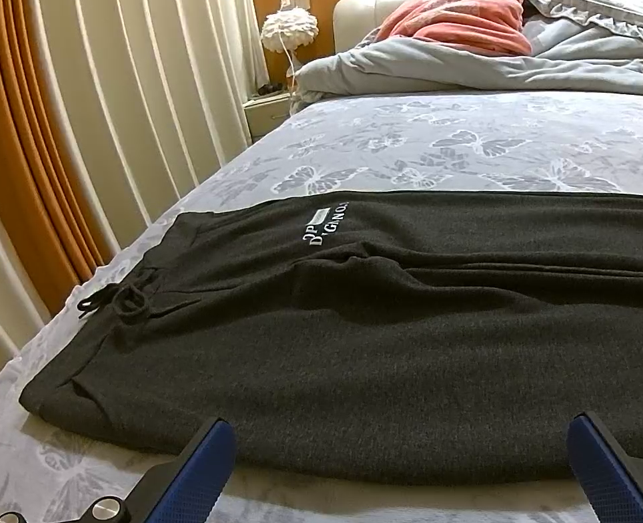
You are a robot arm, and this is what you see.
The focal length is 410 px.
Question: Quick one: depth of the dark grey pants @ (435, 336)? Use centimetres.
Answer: about 23.6 centimetres

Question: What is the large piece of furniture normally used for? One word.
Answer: Sleeping

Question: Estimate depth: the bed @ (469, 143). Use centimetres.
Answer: about 58.8 centimetres

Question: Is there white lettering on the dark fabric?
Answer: Yes, there is.

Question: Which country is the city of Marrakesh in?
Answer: Marrakesh is in Morocco.

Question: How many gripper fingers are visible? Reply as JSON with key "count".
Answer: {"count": 2}

